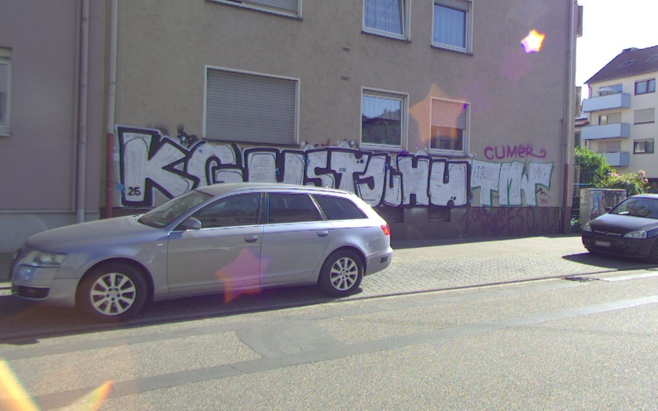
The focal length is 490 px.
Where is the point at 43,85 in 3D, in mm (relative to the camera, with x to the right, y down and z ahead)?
(-4969, -2024, 8935)

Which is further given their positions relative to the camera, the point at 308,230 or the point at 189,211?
the point at 308,230

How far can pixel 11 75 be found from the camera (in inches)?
344

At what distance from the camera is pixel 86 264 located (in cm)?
572

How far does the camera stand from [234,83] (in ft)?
34.7

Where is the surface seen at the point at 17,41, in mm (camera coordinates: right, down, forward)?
(-5301, -2702, 8724)

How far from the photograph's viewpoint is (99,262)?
5.41m

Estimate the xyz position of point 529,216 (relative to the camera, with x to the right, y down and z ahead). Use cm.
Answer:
(616, 32, 1476)

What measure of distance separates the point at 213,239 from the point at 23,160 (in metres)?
4.97

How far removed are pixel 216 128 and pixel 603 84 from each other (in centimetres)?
4722

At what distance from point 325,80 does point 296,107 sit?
96 centimetres

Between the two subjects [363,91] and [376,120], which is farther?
[376,120]

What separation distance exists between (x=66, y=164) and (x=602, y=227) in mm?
10902

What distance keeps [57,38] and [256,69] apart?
3663mm

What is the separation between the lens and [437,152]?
42.5 feet

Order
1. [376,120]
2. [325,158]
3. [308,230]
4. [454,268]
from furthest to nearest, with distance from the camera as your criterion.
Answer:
[376,120]
[325,158]
[454,268]
[308,230]

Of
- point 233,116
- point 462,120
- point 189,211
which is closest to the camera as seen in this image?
point 189,211

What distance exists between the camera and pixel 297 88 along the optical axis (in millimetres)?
11109

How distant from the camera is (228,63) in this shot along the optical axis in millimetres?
10398

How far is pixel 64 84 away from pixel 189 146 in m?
2.37

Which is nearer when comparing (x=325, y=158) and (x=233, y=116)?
(x=233, y=116)

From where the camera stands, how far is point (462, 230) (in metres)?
13.6

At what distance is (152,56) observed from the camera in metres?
9.73
